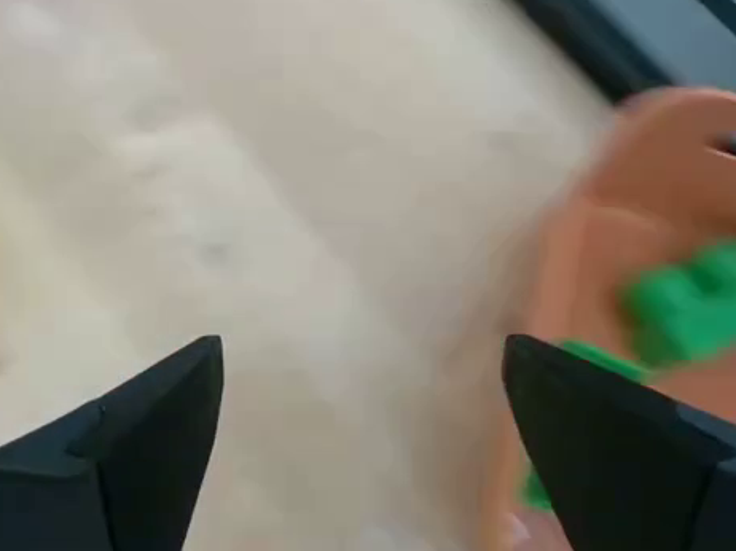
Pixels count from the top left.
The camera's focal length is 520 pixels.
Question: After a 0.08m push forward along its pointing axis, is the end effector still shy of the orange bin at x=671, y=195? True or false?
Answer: true

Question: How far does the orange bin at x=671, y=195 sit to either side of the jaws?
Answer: 14.6cm to the right

